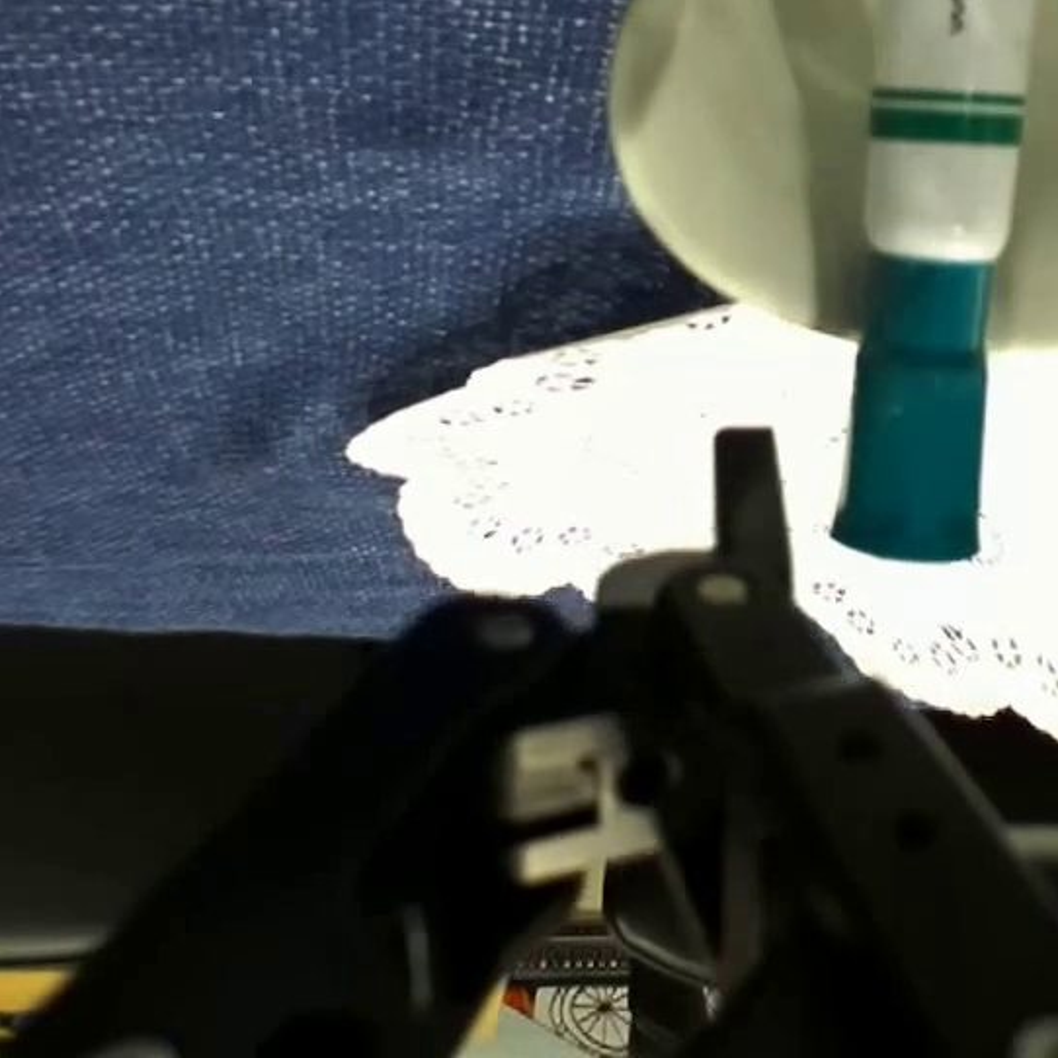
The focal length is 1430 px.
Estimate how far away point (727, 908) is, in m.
0.11
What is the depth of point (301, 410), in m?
0.37
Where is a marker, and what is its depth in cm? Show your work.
Position in the image: (945, 170)
Edge pixels: (869, 138), (1019, 149)
Size in the image = √((1019 − 869)² + (149 − 138)²) = 150 px
Physical size ≈ 1.6 cm
Distance from the camera = focal length × physical size / size in the image = 1430 × 1.6 / 150 = 15.3 cm
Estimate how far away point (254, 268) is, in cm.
32.0
